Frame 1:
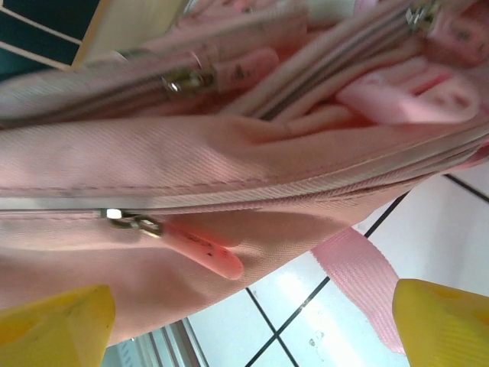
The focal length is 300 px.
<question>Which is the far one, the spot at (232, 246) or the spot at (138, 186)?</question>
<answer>spot at (232, 246)</answer>
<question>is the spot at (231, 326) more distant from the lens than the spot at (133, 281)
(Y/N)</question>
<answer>Y</answer>
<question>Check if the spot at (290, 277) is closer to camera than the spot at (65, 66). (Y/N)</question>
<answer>Y</answer>
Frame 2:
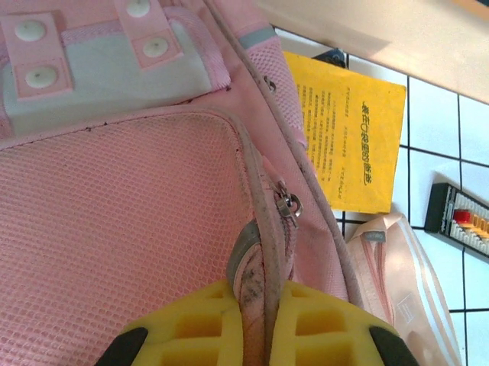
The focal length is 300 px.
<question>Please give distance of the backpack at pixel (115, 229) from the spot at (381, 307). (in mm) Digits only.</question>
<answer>294</answer>
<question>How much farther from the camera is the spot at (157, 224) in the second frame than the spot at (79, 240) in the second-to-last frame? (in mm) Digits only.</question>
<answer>38</answer>
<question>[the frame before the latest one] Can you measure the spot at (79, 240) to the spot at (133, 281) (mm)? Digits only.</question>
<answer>22</answer>
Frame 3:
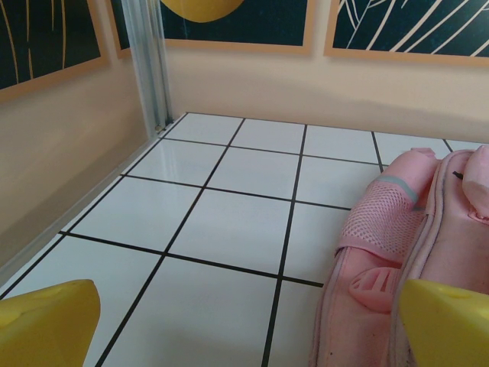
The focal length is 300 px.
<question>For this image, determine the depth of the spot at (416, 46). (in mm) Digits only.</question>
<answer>394</answer>
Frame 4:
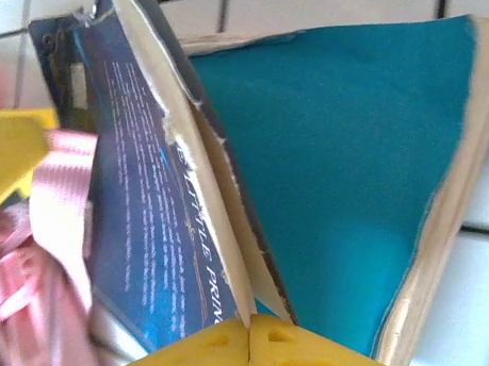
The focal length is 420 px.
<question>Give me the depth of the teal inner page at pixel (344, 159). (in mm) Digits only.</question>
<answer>159</answer>
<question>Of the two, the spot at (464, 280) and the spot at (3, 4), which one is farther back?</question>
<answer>spot at (3, 4)</answer>
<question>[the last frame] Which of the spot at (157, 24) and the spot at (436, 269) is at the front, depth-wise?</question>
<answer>spot at (157, 24)</answer>
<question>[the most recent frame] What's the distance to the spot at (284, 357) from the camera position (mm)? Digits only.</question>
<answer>71</answer>
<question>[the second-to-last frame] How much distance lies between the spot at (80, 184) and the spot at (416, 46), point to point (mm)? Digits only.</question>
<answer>476</answer>
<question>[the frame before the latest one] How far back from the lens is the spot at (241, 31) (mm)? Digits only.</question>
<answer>439</answer>
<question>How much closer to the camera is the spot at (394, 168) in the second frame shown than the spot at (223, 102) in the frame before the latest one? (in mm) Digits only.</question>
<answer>169</answer>
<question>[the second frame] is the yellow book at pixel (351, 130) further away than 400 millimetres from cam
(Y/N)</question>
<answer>N</answer>
